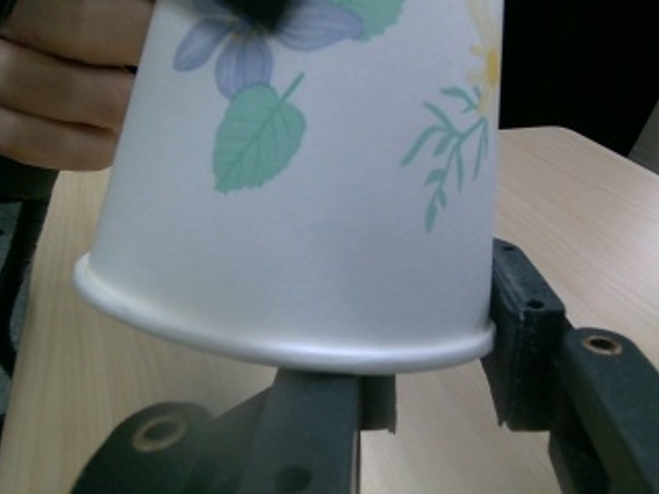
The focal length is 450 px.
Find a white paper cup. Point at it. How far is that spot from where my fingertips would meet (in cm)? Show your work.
Where the fingertips would meet: at (430, 272), depth ≈ 11.2 cm
White paper cup: at (291, 252), depth ≈ 6.6 cm
Forward = object depth - fingertip depth = 6.6 - 11.2 = -4.6 cm
Right of the fingertips ≈ -2.4 cm
Down from the fingertips ≈ -0.6 cm
Distance = √(forward² + right² + down²) = √((-4.6)² + (-2.4)² + (-0.6)²) = 5.2 cm
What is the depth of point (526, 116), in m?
0.94
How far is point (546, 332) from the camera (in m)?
0.08
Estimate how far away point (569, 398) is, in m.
0.07
